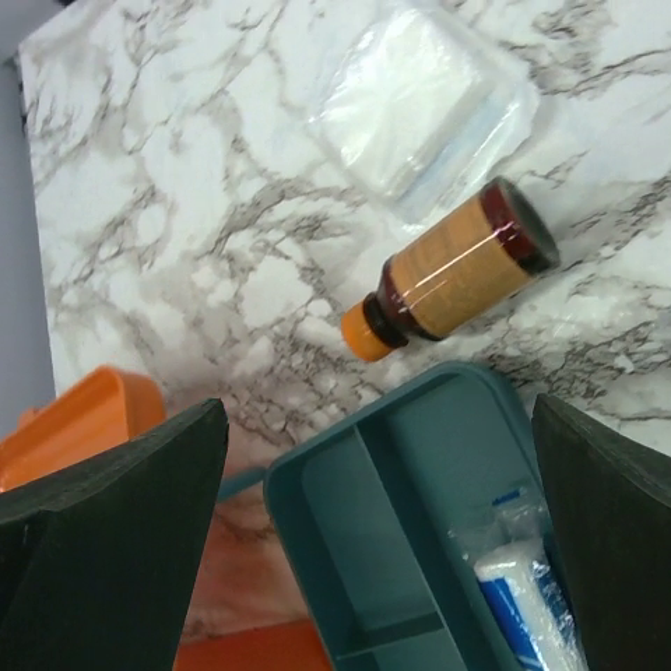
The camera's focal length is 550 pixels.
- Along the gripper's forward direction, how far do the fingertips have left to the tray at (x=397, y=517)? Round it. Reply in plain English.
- Roughly 2 centimetres.
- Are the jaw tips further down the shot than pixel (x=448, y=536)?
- No.
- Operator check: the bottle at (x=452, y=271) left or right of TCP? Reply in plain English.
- Easy: right.
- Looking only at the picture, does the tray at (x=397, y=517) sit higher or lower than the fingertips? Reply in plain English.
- In the picture, the tray at (x=397, y=517) appears lower than the fingertips.
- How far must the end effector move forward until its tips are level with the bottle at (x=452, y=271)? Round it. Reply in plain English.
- Roughly 8 centimetres ahead of the tips.
